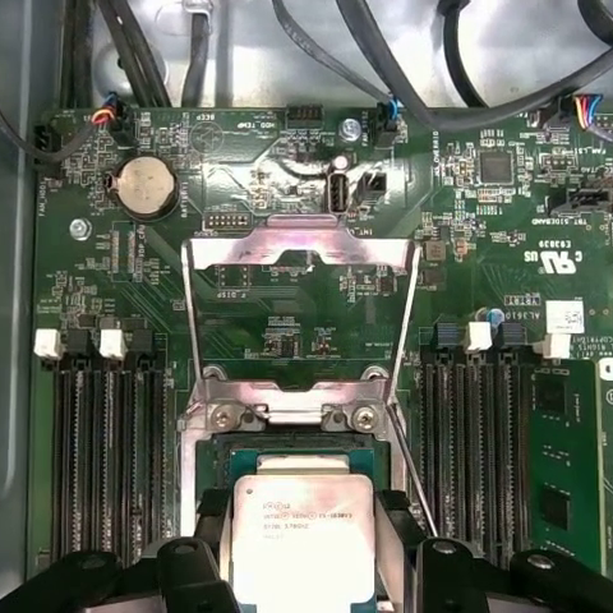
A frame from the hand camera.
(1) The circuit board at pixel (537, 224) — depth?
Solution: 0.177m.
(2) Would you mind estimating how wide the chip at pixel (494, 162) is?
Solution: 0.012m.
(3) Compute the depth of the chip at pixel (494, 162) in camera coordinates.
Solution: 0.178m.
